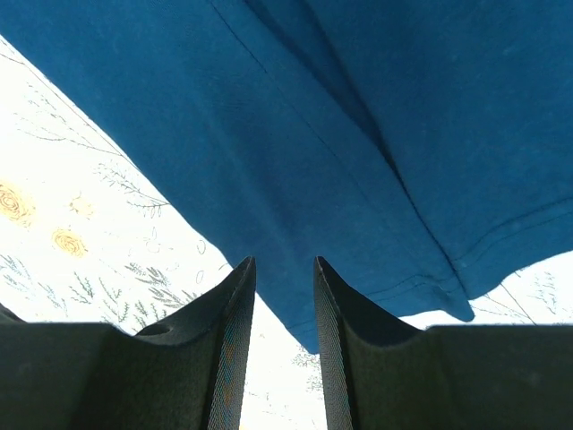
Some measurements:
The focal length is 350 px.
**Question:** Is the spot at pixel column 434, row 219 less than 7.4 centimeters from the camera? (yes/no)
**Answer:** No

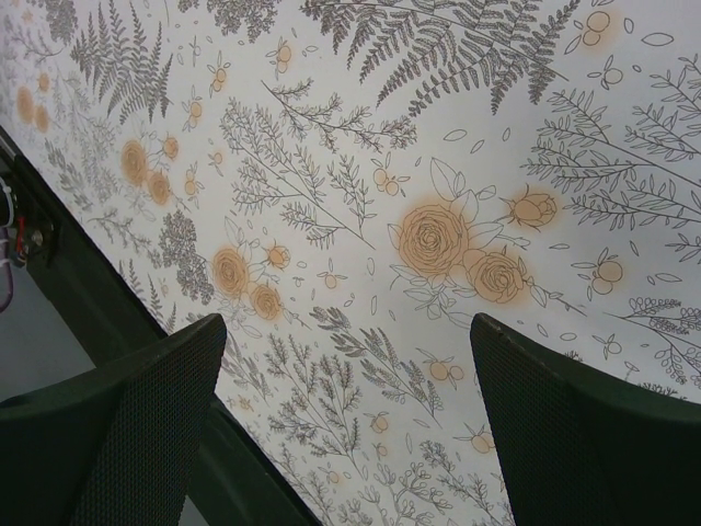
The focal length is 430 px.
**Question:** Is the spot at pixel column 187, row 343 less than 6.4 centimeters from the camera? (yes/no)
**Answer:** No

